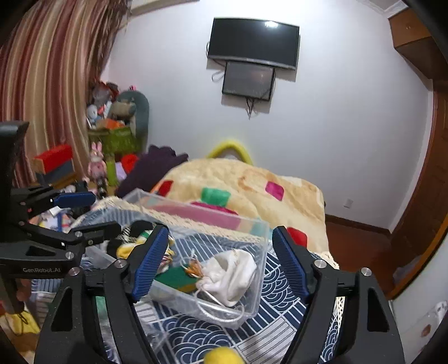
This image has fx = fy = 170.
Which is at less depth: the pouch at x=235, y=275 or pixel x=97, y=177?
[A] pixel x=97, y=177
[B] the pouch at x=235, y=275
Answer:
B
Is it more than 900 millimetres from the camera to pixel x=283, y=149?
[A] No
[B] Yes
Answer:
B
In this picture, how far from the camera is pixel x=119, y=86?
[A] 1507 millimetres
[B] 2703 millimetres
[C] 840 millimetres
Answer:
A
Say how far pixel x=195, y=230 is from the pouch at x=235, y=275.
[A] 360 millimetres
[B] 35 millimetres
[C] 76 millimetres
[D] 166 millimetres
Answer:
D
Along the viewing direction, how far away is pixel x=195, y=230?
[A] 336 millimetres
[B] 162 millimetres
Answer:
A
